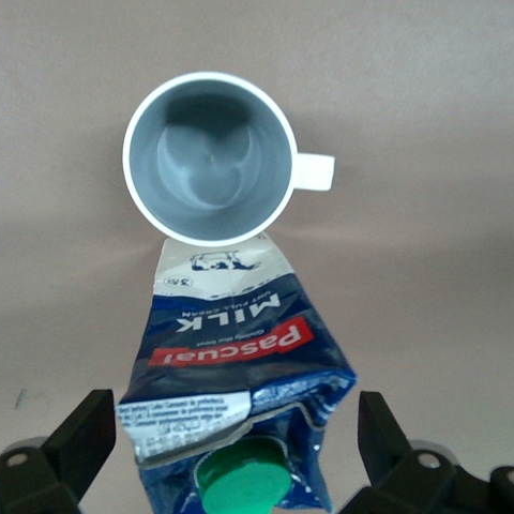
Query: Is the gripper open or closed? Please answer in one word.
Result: Open
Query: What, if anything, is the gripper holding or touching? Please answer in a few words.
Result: Nothing appears to be held.
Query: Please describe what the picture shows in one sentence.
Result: A blue and white Pascual milk carton with a green cap lies between the black fingers of a gripper, with a white mug with a grey interior beyond it on a plain, light brownish surface.
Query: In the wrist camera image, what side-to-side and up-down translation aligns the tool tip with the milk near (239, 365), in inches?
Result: Go 0.1 inches right and 1.2 inches up.
